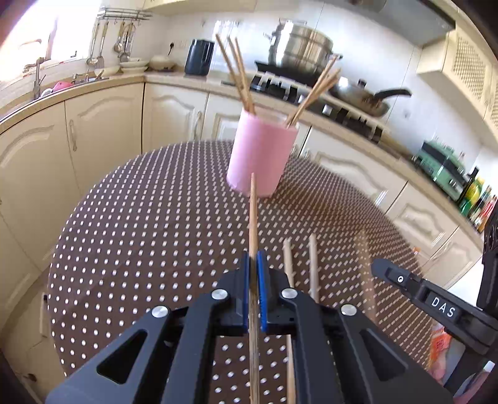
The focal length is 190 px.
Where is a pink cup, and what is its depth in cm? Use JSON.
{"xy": [263, 142], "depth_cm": 22.5}
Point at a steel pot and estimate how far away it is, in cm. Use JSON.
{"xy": [350, 93], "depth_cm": 58.6}
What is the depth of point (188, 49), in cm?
103.6
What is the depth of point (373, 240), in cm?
27.8
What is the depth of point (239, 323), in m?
0.067
